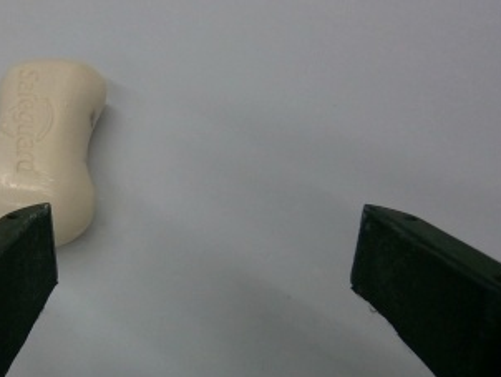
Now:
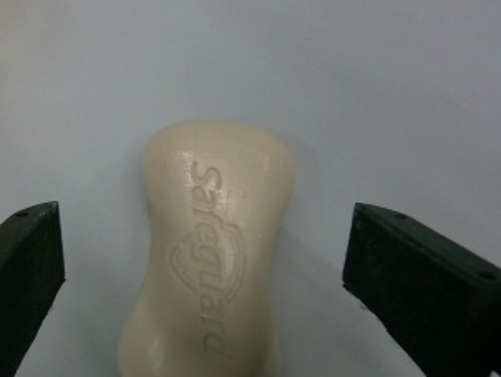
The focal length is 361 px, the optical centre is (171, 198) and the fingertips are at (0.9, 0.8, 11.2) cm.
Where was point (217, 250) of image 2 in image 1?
[32, 113]
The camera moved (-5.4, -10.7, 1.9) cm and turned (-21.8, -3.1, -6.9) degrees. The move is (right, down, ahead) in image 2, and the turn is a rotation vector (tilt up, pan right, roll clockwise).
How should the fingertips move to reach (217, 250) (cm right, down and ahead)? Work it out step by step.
Same point in image 1: (32, 113)
Lens distortion: small
With the camera's turn undone = (32, 113) rotated by (21.8, 3.1, 6.9) degrees = (52, -71)
Parallax in y = -71 - 250 = -321 px
Pixels from centre = -71 - 198 = -269 px
Depth = (focal length * move down - pixels from centre * move ahead) / parallax = (361 * (-10.7) - (-269) * 1.9) / (-321) = (-3862.7 - (-511.1)) / (-321) = -3351.6 / (-321) = 10.4 cm
Right of the camera = (x - centre x) * depth / focal length = (217 - 171) * 10.4 / 361 = 1.3 cm
Down from the camera = (y - centre y) * depth / focal length = (250 - 198) * 10.4 / 361 = 1.5 cm
From the fingertips = (right, down, depth) - fingertips = (1.3, 1.5, 10.4) - (0.9, 0.8, 11.2) = (0.4, 0.7, -0.8) cm
If I closed now, would that point be between the fingertips? yes
